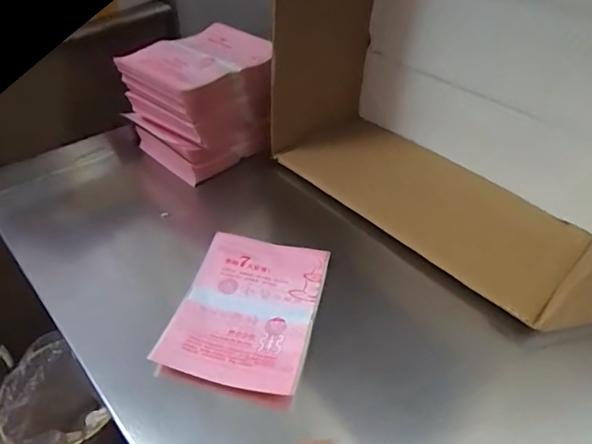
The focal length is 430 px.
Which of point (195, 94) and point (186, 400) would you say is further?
point (186, 400)

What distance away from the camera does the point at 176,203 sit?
573 mm

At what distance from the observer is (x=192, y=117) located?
19.20 inches

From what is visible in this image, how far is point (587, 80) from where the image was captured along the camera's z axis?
0.743m

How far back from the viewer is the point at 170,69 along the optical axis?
1.582 feet

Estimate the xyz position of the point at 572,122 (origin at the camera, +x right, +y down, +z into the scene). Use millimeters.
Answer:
(505, -181, 794)

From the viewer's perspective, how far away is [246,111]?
542mm

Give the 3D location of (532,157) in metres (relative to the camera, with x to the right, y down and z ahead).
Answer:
(0.445, -0.122, 0.818)

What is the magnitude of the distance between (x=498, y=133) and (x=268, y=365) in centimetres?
62.0

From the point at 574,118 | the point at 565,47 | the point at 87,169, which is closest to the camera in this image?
the point at 87,169

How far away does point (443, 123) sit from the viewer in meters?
0.736

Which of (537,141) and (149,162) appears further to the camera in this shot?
(537,141)

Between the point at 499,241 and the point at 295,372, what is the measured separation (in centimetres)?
41.8

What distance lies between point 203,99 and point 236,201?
13.3 cm

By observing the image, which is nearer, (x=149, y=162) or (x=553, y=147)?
(x=149, y=162)

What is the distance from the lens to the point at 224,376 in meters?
0.352

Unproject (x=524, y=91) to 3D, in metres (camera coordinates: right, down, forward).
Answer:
(0.396, -0.225, 0.753)

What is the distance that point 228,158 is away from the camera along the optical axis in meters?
0.556

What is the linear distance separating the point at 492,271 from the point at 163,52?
538 millimetres

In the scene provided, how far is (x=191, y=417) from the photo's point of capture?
748 millimetres

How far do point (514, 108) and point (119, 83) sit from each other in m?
0.653

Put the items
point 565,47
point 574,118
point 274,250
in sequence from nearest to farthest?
point 274,250, point 565,47, point 574,118

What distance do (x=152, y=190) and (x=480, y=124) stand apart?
55.3cm
